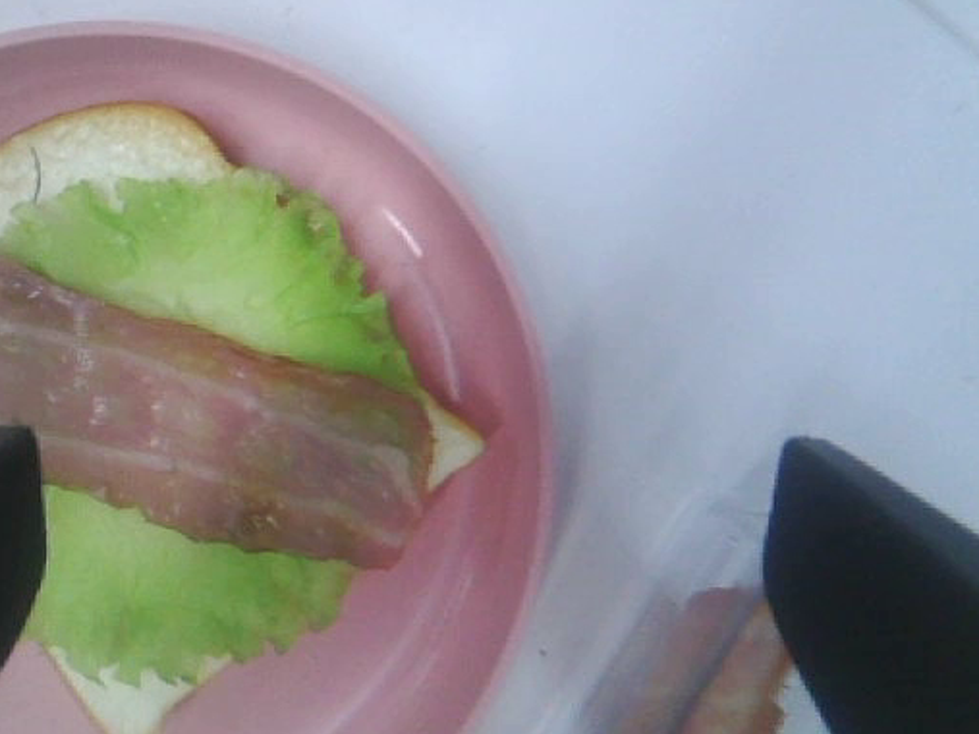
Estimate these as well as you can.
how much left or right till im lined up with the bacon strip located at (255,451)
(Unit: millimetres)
Probably 34 mm left.

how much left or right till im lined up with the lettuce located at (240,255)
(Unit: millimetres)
Probably 39 mm left.

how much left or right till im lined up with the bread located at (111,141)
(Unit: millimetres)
Probably 70 mm left.

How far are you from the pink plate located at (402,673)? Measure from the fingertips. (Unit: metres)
approx 0.145 m

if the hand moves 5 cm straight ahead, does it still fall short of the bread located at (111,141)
yes

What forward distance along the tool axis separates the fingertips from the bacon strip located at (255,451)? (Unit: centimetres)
Estimated 8.9 cm.

